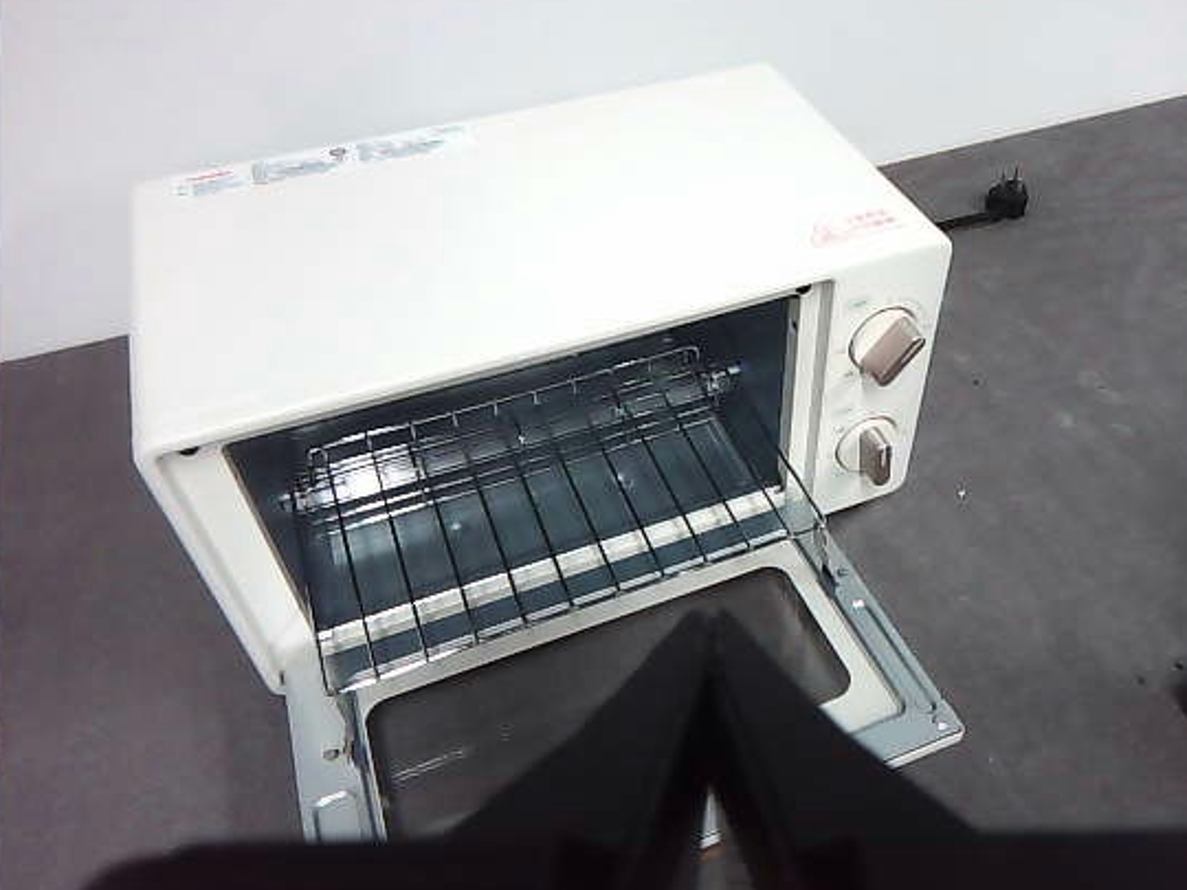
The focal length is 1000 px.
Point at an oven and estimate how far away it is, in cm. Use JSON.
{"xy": [478, 326], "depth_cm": 42.0}
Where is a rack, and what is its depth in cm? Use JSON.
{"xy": [458, 528], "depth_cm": 57.6}
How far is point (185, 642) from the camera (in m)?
0.56
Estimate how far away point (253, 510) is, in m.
0.42
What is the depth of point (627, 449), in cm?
62.0
